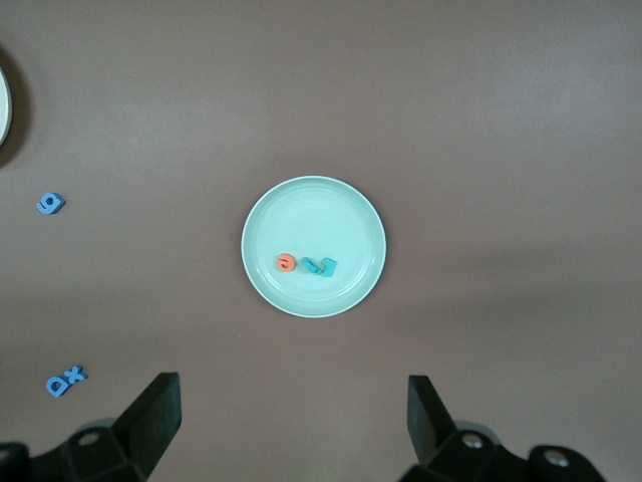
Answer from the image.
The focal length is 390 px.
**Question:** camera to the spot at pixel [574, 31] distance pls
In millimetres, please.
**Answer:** 502 mm

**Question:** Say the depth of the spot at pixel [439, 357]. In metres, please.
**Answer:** 0.581 m

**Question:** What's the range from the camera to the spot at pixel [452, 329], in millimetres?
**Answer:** 573 mm

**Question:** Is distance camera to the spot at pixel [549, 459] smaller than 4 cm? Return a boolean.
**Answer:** false

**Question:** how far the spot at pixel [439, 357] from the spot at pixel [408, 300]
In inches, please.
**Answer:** 4.0 in

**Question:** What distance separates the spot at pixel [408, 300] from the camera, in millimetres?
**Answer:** 567 mm

